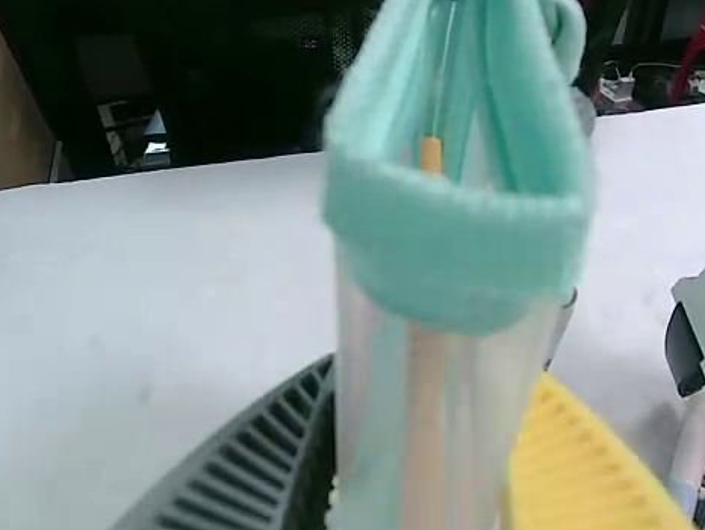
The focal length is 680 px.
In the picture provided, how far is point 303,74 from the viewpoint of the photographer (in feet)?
2.126

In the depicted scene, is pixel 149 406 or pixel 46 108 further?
pixel 46 108

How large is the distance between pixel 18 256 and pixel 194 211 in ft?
0.345

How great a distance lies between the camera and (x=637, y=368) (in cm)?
32.3

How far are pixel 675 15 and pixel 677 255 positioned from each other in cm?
172.4

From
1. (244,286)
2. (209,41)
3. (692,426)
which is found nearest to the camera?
(692,426)

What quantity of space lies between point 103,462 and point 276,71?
433 millimetres

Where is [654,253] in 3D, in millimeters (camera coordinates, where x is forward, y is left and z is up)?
(389, -176, 7)

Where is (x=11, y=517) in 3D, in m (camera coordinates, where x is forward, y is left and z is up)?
(0.289, 0.137, -0.101)

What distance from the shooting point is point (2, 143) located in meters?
1.221

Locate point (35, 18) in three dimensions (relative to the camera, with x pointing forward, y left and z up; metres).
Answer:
(1.335, 0.599, 0.467)

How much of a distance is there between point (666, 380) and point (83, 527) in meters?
0.261

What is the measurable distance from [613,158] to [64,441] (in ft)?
1.256

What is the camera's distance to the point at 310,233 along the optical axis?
0.424m

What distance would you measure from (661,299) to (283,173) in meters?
0.261

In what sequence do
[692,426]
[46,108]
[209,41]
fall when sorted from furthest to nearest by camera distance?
1. [46,108]
2. [209,41]
3. [692,426]

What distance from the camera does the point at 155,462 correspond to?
303 mm

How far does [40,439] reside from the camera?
12.53 inches

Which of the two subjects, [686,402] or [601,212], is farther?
[601,212]

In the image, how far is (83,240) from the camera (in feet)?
1.434

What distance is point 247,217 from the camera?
44.4 cm

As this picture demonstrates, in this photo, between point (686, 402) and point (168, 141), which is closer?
point (686, 402)

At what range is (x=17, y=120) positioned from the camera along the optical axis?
1313mm
